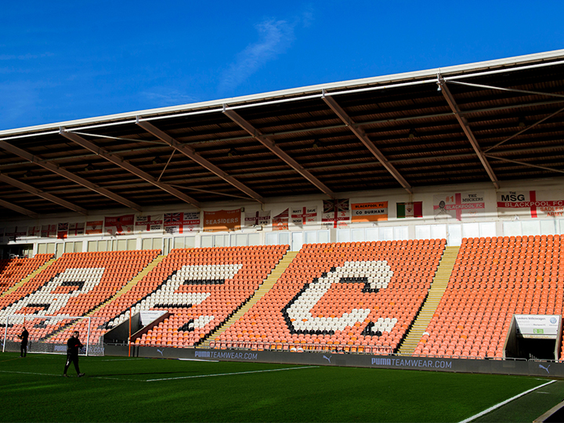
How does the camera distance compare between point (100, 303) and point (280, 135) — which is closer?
point (280, 135)

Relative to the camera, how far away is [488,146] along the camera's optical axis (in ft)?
93.6

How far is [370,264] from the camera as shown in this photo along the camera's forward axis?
32553 millimetres

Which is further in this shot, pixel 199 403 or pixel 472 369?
pixel 472 369

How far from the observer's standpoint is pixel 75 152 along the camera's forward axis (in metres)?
30.6

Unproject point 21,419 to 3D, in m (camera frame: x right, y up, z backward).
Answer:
(-3.92, -3.13, -8.16)

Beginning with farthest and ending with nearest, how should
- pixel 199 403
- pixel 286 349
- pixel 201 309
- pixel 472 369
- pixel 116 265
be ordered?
pixel 116 265 → pixel 201 309 → pixel 286 349 → pixel 472 369 → pixel 199 403

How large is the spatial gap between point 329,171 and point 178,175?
9403mm

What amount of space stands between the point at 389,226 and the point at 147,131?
1663 centimetres

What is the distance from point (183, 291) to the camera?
112 ft

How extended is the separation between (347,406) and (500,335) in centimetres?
1516

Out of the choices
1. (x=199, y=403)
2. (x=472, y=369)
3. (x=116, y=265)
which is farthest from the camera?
(x=116, y=265)

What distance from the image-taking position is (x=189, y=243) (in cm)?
4019

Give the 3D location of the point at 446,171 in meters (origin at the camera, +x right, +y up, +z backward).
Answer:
(9.38, 2.27, -32.41)

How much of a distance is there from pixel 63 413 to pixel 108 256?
33355mm

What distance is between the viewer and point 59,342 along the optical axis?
29.2 m

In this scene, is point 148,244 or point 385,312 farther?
point 148,244

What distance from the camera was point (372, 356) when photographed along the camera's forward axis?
22.9m

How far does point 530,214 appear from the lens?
32.7 m

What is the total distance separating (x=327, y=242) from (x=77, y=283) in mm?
17473

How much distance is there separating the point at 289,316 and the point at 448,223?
12.1 metres

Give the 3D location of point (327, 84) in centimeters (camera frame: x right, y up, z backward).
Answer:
(185, 522, -2304)

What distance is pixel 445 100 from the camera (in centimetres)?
2422
